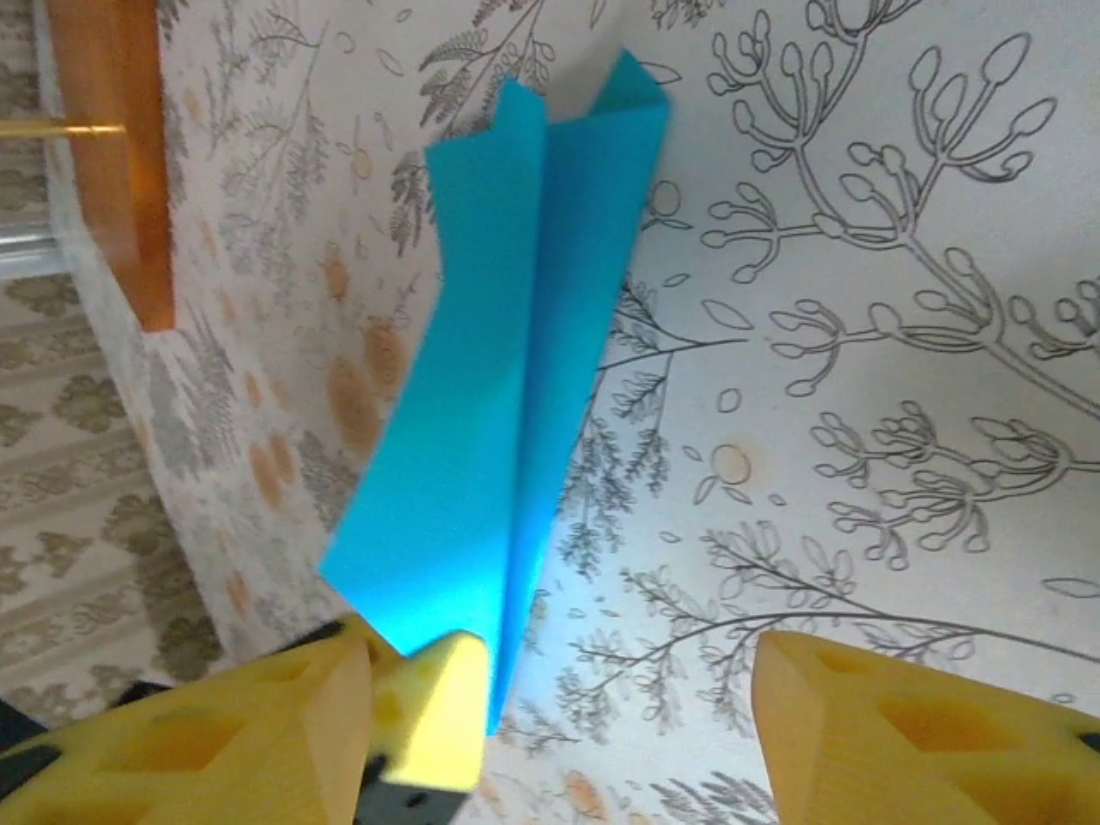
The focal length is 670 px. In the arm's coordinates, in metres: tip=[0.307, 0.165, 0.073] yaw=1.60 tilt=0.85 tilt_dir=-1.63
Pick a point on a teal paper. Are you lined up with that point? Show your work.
Teal paper: pixel (437, 550)
Where the gripper would land if lowered vertically: (795, 515)
Gap right in the image ≈ -0.061 m
Gap up in the image ≈ -0.017 m
Image right, in the arm's axes = (cos(yaw), sin(yaw)) = (cos(1.60), sin(1.60)) = (-0.029, 1.000)
Image up, in the arm's axes = (-sin(yaw), cos(yaw)) = (-1.000, -0.029)
Move = gap right × image right + gap up × image up = -0.061 × (-0.029, 1.000) + (-0.017) × (-1.000, -0.029) = (0.019, -0.061) m
Target = tip + move = (0.307, 0.165) + (0.019, -0.061) = (0.326, 0.104) m
Distance to move = √(0.019² + (-0.061)²) = 0.064 m
Lined up (within 0.02 m)? 0.064 ≥ 0.02, so no
